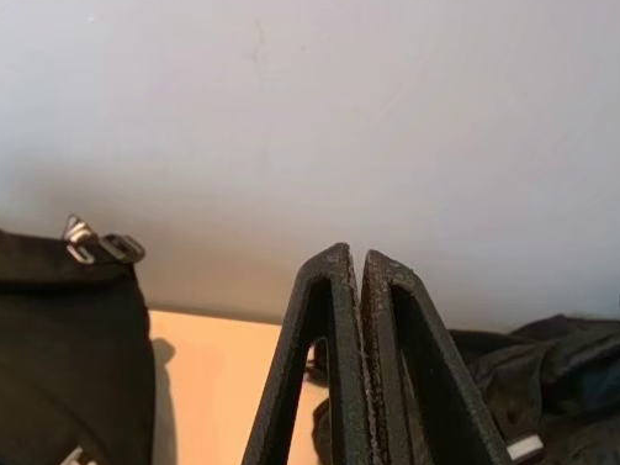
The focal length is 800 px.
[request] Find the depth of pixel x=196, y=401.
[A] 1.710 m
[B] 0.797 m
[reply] B
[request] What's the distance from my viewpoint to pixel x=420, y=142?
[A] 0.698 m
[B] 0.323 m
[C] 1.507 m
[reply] A
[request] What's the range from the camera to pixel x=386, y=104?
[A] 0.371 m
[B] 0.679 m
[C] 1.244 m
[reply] B
